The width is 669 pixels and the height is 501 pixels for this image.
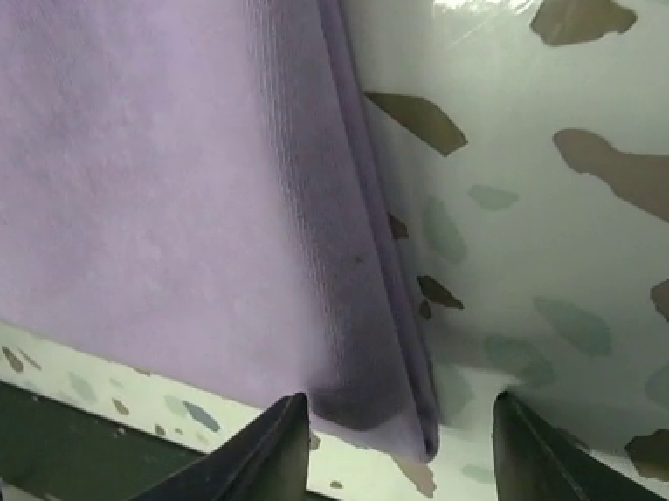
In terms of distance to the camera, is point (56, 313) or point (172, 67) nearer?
point (172, 67)

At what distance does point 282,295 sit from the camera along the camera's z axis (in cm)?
13.5

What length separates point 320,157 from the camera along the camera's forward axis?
0.371ft

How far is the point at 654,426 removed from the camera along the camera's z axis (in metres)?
0.122

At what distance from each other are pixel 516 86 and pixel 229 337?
88 mm

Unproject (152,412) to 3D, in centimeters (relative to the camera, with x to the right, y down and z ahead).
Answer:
(-7.0, 6.3, 26.8)

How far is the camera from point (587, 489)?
3.27 inches

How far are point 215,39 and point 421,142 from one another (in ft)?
0.116

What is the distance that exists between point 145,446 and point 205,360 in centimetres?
13.7

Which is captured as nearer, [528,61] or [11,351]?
[528,61]

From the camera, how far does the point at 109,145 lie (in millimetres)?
139

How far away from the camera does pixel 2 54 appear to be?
134mm

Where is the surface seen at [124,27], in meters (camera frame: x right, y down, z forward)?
(-0.033, -0.036, 0.118)

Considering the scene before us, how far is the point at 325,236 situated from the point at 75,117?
2.16 inches

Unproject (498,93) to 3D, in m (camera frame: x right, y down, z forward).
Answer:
(0.024, -0.023, 0.101)

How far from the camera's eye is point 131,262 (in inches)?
6.37

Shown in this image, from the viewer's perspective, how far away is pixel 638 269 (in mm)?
104

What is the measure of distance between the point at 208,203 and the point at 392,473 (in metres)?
0.101

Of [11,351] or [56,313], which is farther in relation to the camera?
[11,351]

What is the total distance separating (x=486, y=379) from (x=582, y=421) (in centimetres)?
2.2

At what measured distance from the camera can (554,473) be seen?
0.089 m

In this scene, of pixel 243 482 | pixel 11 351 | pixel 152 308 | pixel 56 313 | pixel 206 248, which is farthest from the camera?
pixel 11 351

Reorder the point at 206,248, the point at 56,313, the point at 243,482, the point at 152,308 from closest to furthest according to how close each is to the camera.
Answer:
1. the point at 243,482
2. the point at 206,248
3. the point at 152,308
4. the point at 56,313
